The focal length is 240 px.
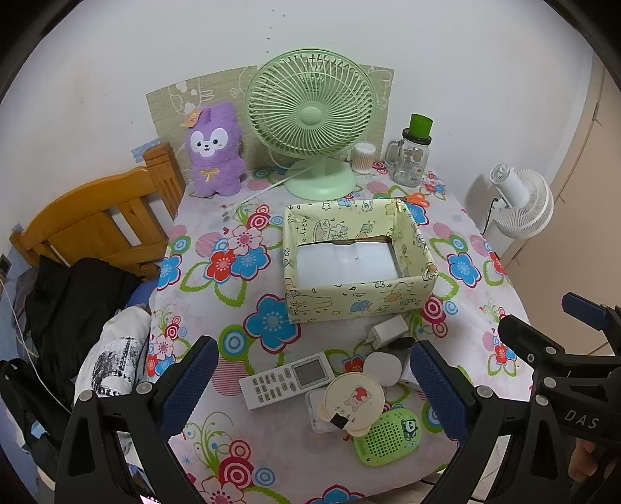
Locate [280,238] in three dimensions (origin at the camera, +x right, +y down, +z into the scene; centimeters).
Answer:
(-6.0, -6.0, 43.8)

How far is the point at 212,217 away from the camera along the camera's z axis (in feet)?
1.562

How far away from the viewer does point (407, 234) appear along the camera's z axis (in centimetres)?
34.4

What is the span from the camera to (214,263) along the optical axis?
407 mm

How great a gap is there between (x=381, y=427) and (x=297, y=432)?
0.108m

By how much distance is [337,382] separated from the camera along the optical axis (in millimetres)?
261

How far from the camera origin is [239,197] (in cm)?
51.4

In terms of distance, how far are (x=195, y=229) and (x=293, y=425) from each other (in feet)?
1.358

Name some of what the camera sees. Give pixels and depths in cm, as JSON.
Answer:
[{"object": "yellow box", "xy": [359, 268], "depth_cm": 39.4}]

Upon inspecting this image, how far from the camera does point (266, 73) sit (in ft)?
0.847

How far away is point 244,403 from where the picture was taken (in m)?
0.274

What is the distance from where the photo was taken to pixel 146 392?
0.203 ft

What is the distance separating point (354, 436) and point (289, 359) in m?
0.139

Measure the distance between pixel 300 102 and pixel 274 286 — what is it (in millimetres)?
294

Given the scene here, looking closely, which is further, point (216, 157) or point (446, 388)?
point (216, 157)

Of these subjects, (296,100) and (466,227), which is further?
(466,227)

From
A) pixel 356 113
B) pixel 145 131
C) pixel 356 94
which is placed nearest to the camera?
pixel 356 94

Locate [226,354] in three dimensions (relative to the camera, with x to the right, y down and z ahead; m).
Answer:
(-0.125, 0.121, 0.314)
